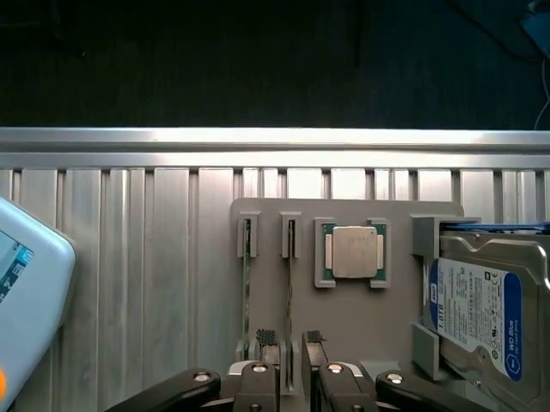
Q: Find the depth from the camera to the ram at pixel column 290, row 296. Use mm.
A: Looks like 282 mm.
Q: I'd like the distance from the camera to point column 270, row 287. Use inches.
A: I'd say 11.6 in.
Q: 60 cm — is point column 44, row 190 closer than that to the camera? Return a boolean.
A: True
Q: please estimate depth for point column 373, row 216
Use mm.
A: Roughly 299 mm.
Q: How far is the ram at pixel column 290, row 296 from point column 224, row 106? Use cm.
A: Somewhere around 97.3 cm.
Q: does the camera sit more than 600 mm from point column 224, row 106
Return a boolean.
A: True
